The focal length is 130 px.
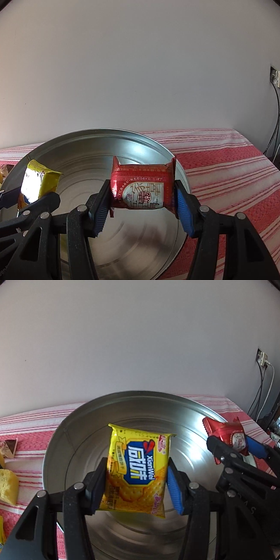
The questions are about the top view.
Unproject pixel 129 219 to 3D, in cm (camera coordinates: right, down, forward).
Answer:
(-1.5, 10.5, 15.2)

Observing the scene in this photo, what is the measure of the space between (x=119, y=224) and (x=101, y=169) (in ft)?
0.377

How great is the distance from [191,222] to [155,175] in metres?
0.049

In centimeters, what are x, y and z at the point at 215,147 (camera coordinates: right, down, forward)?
(19.3, 1.5, 29.9)

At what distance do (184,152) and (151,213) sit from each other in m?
0.167

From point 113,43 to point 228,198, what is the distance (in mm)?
394

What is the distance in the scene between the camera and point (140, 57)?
274mm

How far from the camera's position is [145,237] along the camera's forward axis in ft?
0.423

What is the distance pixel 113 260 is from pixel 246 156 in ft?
1.168

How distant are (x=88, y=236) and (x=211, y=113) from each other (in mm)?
423

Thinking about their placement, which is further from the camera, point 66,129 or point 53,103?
point 66,129

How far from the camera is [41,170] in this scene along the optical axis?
4.21 inches

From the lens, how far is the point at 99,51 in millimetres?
255

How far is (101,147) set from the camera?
0.256 meters

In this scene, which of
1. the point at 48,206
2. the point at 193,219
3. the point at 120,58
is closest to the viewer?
the point at 193,219

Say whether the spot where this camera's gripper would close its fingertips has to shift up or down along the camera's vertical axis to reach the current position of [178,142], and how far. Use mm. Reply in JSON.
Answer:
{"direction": "up", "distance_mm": 40}

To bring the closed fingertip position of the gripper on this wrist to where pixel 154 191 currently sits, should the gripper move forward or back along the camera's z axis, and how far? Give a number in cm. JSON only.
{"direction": "back", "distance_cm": 3.2}

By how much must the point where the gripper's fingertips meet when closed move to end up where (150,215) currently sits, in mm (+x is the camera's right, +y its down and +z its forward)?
(12, 57, 32)

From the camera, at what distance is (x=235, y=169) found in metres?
0.223

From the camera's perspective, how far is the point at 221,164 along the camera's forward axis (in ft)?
0.794

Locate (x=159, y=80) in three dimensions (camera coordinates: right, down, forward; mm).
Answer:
(49, -151, 308)

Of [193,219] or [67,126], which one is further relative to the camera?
[67,126]

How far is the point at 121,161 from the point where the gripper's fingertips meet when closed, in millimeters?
139

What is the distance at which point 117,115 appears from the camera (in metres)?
0.344

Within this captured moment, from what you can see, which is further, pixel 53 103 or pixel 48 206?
pixel 53 103

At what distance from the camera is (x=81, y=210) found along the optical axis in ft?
0.231

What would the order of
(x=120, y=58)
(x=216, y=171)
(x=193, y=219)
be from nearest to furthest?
1. (x=193, y=219)
2. (x=216, y=171)
3. (x=120, y=58)
